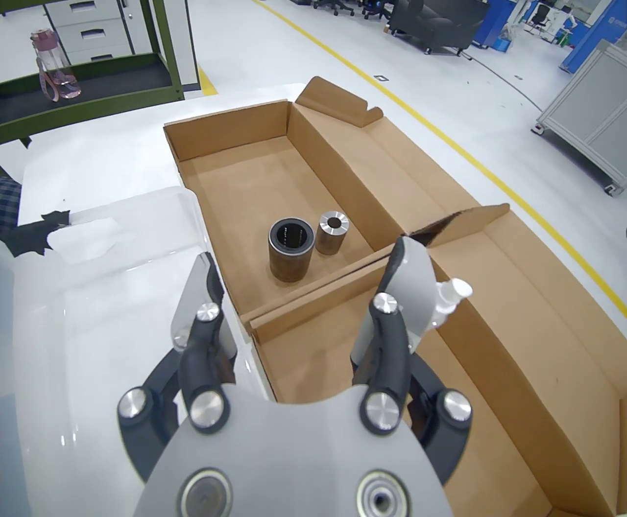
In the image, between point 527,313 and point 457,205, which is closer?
point 527,313

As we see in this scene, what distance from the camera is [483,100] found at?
228.5cm

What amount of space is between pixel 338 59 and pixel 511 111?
1909mm

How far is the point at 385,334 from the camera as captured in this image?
7.7 centimetres

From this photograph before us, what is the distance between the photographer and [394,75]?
7.373ft

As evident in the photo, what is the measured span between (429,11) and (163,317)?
13.162ft

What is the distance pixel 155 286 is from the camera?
28.9 cm

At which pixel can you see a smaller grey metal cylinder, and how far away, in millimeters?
(332, 231), 291 millimeters

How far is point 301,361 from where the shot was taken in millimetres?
259

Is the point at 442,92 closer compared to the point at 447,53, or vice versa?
the point at 442,92

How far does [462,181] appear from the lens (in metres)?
1.434

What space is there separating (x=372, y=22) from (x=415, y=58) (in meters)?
1.335

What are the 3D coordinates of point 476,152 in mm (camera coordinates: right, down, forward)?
(1300, -716, 1669)

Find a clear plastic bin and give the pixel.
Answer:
(98, 293)

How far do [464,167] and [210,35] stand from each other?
2658mm

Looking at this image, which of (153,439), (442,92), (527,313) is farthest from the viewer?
(442,92)

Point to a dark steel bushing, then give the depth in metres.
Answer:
(290,250), 0.250 metres

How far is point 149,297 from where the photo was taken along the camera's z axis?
282 millimetres

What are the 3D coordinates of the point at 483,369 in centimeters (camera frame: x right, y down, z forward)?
(20.0, 13.4, 24.4)

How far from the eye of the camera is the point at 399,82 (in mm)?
2174
